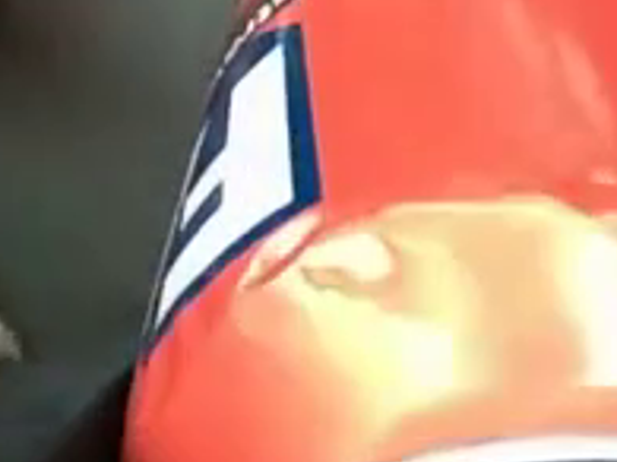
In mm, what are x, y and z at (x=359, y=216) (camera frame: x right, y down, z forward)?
(4, -1, 79)

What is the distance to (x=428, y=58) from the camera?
0.300 feet

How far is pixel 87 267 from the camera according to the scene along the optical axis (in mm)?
444

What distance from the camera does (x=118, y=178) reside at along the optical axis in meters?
0.44

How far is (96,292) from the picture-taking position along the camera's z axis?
0.44 meters

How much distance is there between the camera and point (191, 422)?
7.8 cm

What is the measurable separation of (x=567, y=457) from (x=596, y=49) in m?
0.04

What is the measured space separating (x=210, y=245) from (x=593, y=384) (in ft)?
0.12

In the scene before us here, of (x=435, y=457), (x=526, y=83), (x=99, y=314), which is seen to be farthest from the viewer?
(x=99, y=314)

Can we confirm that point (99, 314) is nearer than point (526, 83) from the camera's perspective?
No

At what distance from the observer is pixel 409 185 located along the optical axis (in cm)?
7.9

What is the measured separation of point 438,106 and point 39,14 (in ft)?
1.39

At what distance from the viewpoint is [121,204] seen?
437 millimetres

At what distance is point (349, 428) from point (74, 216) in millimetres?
397

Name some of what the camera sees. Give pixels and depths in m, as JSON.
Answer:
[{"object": "can", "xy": [545, 289], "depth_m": 0.071}]

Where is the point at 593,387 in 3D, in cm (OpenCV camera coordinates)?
(1.9, 1.0, 6.6)

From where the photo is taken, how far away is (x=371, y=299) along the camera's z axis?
74 millimetres
